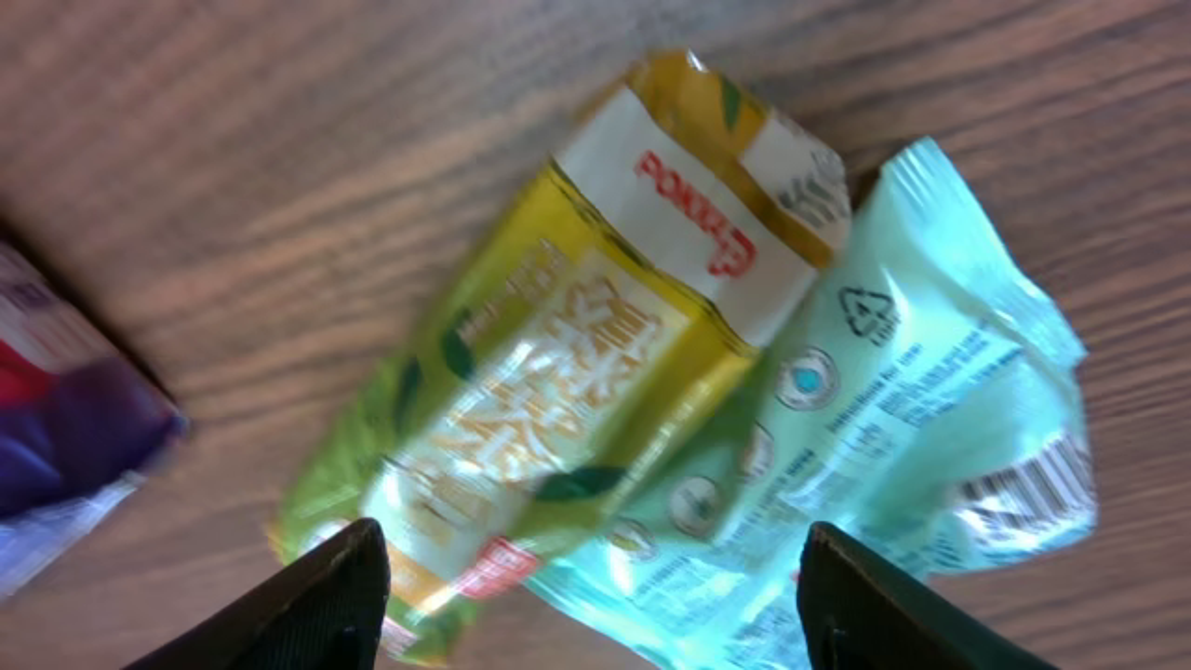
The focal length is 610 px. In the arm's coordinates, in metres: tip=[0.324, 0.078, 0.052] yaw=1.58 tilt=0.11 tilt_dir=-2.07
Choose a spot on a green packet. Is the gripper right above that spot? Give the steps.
Green packet: at (899, 430)
Where the gripper would land: (602, 465)
Offset right in the picture ≈ 0.056 m
Offset up in the picture ≈ 0.007 m
Picture right, in the arm's axes = (cos(yaw), sin(yaw)) = (cos(1.58), sin(1.58)) = (-0.009, 1.000)
Picture up, in the arm's axes = (-sin(yaw), cos(yaw)) = (-1.000, -0.009)
Move = offset right × picture right + offset up × picture up = 0.056 × (-0.009, 1.000) + 0.007 × (-1.000, -0.009) = (-0.008, 0.056) m
Target = tip + move = (0.324, 0.078) + (-0.008, 0.056) = (0.316, 0.134) m
Distance to move = √((-0.008)² + 0.056²) = 0.057 m
Lined up (within 0.02 m)? 0.057 ≥ 0.02, so no
